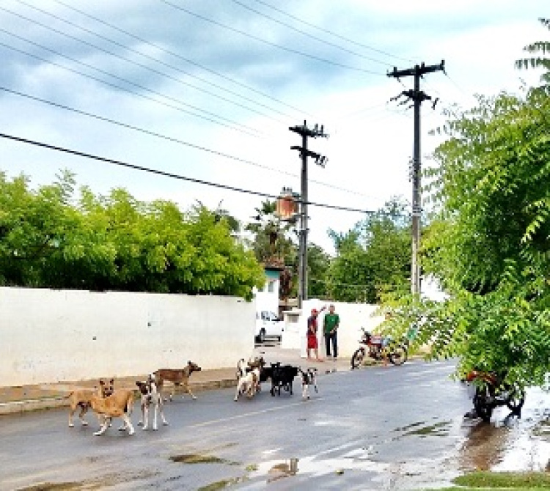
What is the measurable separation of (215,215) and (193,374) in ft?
18.1

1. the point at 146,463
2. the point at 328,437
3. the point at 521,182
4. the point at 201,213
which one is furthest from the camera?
the point at 201,213

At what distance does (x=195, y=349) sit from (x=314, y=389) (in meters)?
4.97

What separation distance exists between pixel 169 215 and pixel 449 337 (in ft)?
55.6

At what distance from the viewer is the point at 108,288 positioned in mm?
23422

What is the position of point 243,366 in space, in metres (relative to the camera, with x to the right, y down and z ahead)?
(-0.73, 2.76, 19.83)

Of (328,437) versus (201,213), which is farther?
(201,213)

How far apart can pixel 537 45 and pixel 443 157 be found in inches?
56.3

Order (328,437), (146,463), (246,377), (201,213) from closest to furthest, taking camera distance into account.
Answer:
(146,463) → (328,437) → (246,377) → (201,213)

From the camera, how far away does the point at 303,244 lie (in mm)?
39000

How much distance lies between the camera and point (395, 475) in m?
11.2

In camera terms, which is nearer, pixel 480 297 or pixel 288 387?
pixel 480 297

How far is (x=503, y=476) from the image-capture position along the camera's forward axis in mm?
10977

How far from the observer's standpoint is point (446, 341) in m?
8.75

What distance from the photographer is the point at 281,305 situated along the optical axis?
212ft

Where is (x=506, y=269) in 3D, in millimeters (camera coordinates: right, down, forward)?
(2297, 237, 8602)

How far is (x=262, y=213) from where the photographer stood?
70.6 m

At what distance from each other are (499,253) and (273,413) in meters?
8.97

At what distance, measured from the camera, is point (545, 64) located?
331 inches

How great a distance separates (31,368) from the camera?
19781 millimetres

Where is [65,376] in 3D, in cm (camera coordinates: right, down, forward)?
(-499, 312, 2066)

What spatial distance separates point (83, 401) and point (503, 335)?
28.0 ft

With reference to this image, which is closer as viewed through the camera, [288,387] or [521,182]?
[521,182]
